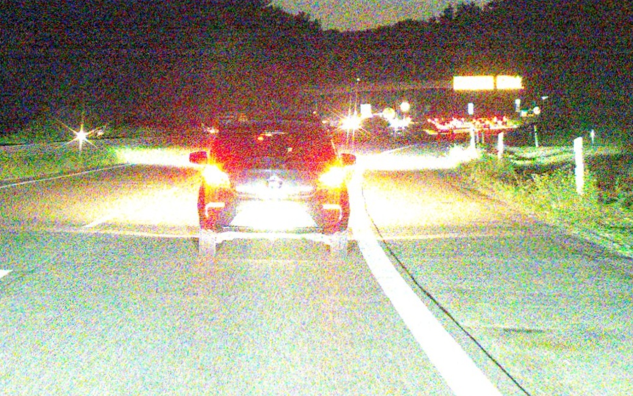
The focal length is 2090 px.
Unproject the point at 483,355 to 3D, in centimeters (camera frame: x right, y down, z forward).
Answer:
(109, 102, 1378)

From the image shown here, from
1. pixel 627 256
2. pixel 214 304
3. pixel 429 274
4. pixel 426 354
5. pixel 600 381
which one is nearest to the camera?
pixel 600 381

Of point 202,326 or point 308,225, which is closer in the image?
point 202,326

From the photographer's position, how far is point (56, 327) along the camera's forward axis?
49.0 feet

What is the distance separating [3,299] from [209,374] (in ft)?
16.3

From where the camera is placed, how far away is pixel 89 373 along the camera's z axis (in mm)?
12390

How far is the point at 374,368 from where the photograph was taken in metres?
12.8

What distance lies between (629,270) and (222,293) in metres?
5.60

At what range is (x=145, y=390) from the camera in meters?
11.6

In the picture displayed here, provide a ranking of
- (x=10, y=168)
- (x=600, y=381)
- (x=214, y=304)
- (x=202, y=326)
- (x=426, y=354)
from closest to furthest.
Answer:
(x=600, y=381) < (x=426, y=354) < (x=202, y=326) < (x=214, y=304) < (x=10, y=168)

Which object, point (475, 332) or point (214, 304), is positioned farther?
point (214, 304)

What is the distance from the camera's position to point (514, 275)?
68.3 feet

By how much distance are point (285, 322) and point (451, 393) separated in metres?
4.00

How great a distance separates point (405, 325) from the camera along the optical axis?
1561cm

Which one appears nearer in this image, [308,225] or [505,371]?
[505,371]

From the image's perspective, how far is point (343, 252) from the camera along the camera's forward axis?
70.6 feet

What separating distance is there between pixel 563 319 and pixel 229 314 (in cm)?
260

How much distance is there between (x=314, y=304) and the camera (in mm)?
17243

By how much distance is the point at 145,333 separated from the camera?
14.6 metres

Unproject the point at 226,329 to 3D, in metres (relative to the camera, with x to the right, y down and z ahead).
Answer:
(-0.65, 0.94, 15.16)

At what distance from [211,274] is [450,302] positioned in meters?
3.29

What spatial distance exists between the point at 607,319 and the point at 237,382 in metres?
5.11

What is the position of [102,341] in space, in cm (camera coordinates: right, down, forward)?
(-144, 96, 1408)
